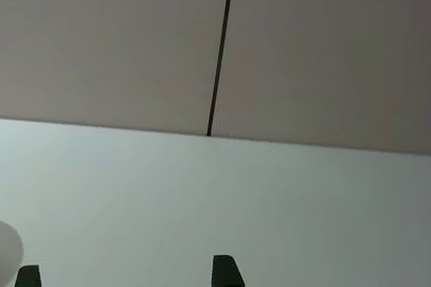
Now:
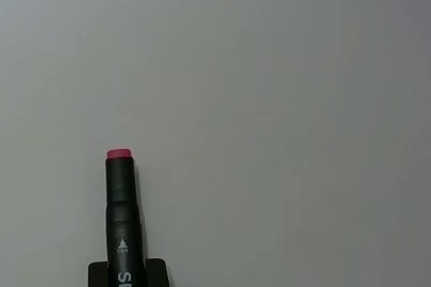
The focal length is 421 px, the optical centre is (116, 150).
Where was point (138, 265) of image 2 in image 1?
out of view
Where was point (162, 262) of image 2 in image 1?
out of view
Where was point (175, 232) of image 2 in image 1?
out of view
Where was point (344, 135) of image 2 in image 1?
out of view
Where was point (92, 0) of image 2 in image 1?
[121, 225]
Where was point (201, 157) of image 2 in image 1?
out of view
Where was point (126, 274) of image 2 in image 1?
out of view
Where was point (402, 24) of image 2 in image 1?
[327, 271]
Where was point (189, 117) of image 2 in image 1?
out of view
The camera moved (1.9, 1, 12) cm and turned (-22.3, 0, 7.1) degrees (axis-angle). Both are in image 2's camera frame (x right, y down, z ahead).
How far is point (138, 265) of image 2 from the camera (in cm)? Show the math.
In image 1: out of view, so can't triangulate
Estimated depth: about 16.1 cm
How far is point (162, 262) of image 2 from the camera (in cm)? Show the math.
In image 1: out of view, so can't triangulate
Estimated depth: about 16.3 cm
